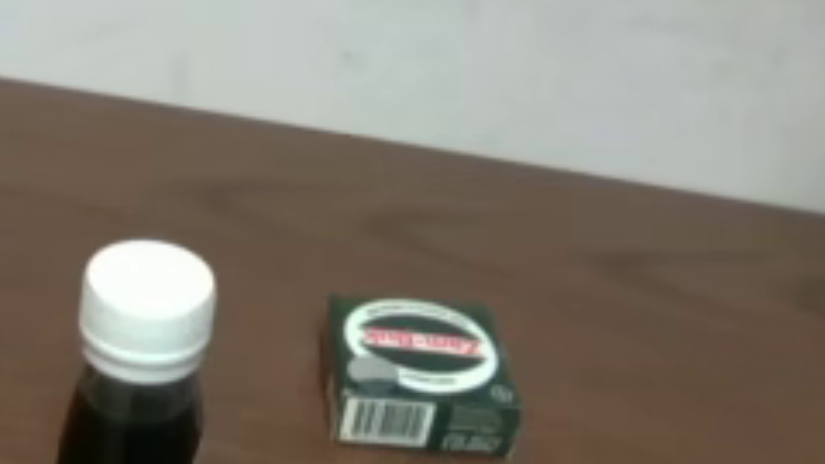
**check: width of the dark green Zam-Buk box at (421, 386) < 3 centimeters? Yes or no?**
no

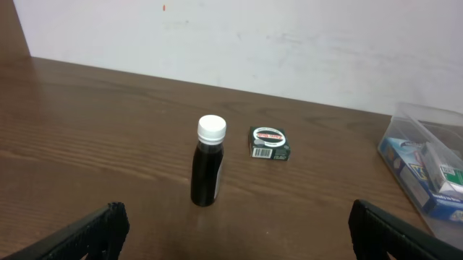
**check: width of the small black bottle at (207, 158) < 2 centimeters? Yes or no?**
no

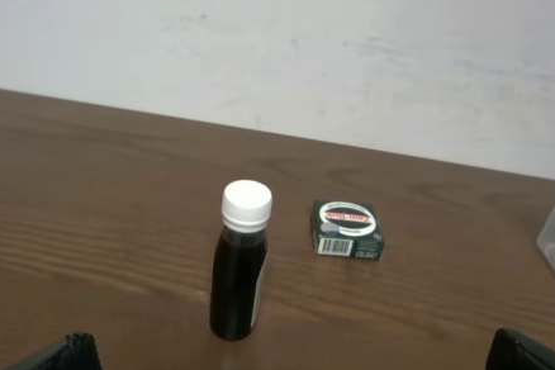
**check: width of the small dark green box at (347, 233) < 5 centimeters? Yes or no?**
no

